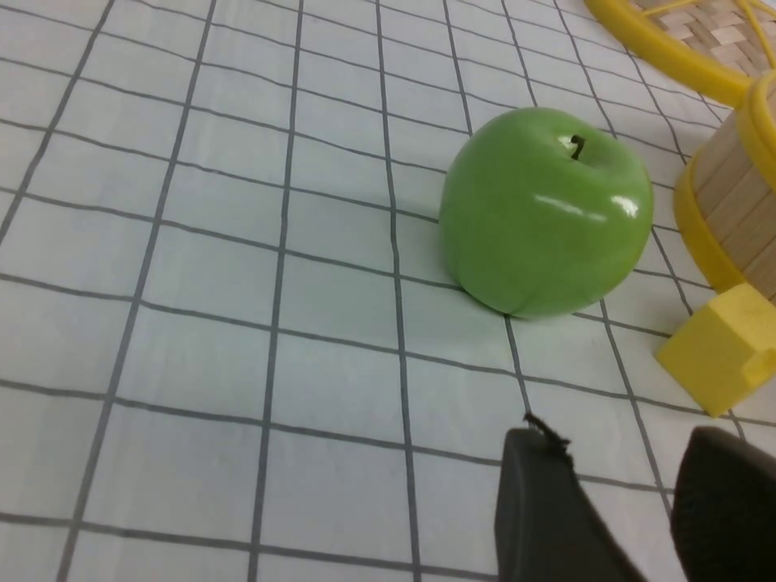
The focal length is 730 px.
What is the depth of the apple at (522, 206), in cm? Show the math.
True span ≈ 7.7 cm
Endpoints: (449, 168), (634, 265)
Apparent span = √((634 - 449)² + (265 - 168)²) = 209 px
Depth = focal length × true span / apparent span = 730 × 7.7 / 209 = 26.9 cm
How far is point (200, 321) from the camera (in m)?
0.25
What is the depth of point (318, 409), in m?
0.24
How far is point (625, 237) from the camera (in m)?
0.26
